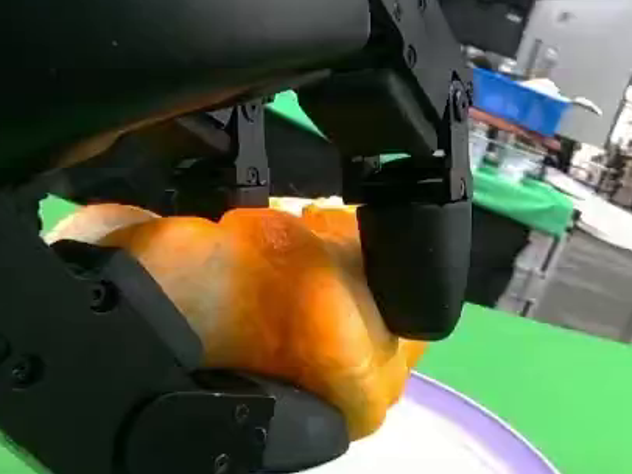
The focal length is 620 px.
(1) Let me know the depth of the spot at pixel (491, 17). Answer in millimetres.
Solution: 2369 millimetres
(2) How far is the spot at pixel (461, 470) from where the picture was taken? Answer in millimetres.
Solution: 318 millimetres
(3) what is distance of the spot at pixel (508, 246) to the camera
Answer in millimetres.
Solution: 1070 millimetres
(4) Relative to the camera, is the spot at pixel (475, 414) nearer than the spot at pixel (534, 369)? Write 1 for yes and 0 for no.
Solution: 1
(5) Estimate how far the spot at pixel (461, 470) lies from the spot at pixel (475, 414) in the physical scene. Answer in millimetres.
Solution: 38 millimetres
